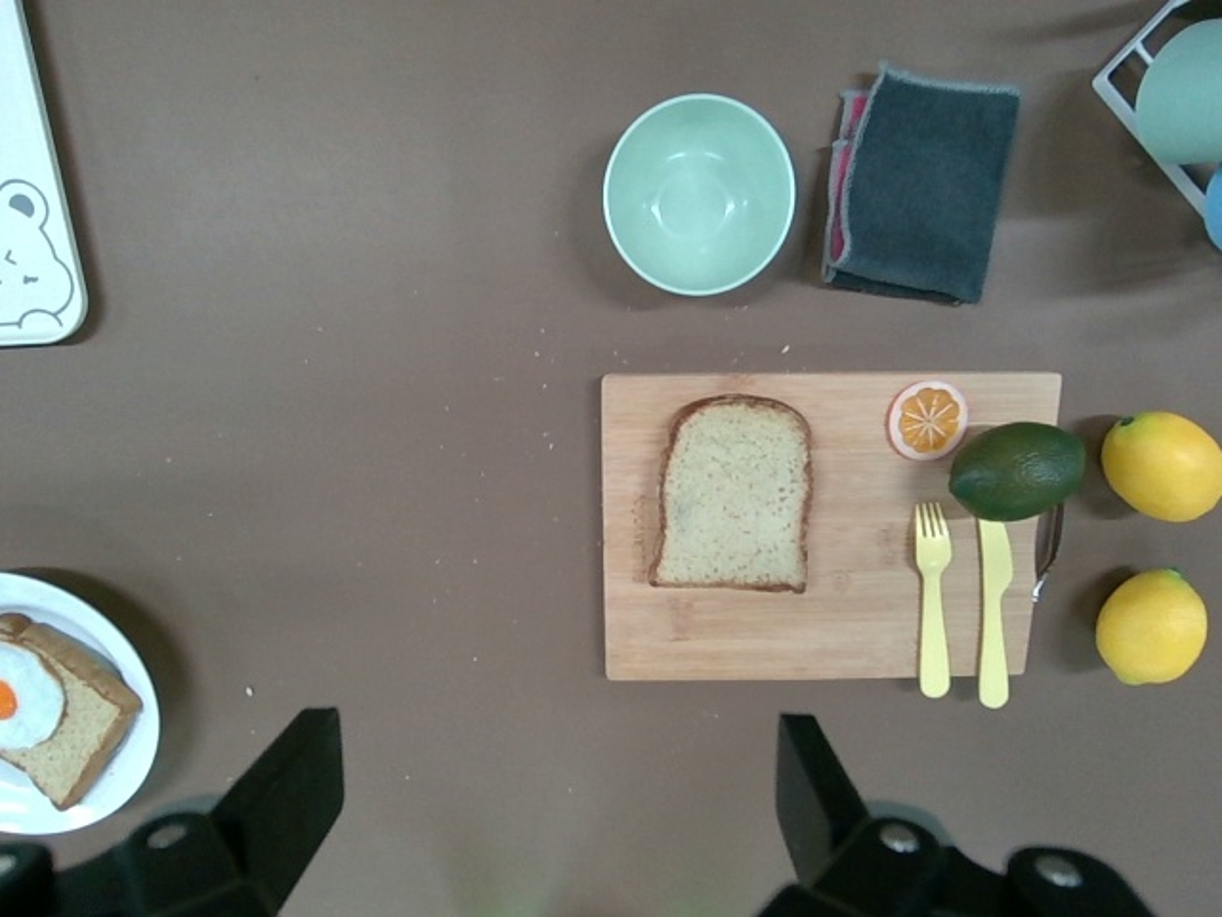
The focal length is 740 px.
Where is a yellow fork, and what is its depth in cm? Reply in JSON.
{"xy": [936, 553], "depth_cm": 54.2}
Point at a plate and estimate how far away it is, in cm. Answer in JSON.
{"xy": [27, 600], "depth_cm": 55.3}
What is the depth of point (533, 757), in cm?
60.9
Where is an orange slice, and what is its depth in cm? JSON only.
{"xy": [927, 419], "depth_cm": 52.5}
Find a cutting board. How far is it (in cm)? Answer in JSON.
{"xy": [850, 629], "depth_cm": 56.8}
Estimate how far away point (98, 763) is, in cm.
57.2
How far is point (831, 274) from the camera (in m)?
0.506
